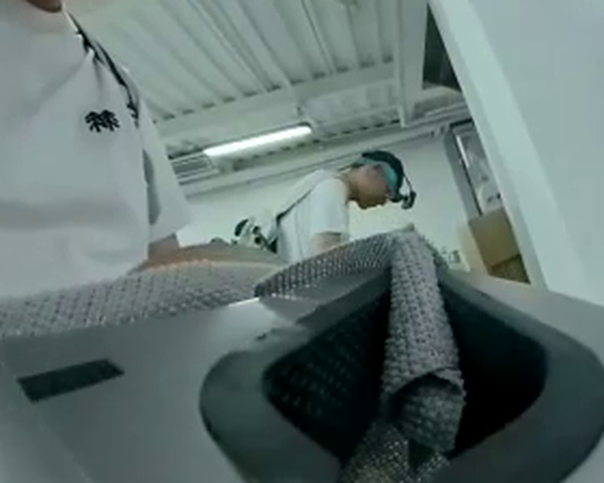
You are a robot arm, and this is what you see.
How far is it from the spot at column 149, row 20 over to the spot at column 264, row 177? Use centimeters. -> About 229 centimeters
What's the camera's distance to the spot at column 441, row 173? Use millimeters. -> About 3339 millimeters
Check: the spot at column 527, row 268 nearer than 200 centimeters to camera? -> Yes
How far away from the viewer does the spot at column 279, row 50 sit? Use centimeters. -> About 242 centimeters
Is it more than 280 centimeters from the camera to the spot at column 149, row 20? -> No
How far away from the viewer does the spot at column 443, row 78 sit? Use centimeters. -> About 264 centimeters
